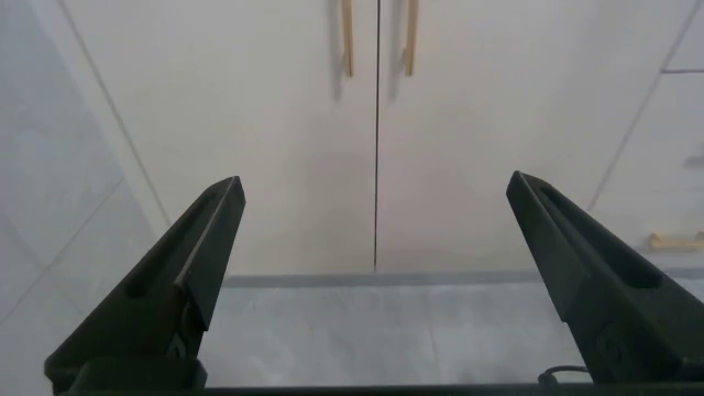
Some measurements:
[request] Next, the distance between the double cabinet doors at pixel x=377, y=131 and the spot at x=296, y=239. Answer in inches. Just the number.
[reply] 11.5
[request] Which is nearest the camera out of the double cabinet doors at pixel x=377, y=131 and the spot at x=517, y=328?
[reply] double cabinet doors at pixel x=377, y=131
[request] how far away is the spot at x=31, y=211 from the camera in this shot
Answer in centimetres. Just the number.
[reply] 42.0
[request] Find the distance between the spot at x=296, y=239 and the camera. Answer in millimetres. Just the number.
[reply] 730
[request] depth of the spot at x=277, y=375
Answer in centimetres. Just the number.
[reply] 75.9
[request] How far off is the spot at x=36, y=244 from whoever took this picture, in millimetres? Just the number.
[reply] 427
